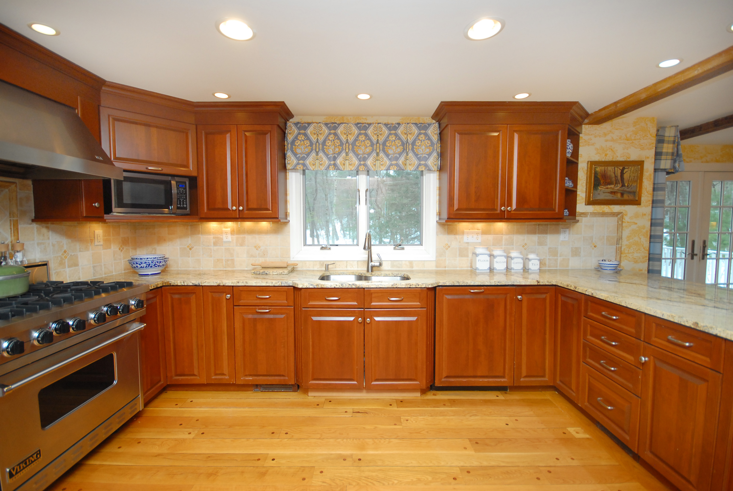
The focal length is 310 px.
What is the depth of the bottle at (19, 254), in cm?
190.0
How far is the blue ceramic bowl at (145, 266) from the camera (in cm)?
261.7
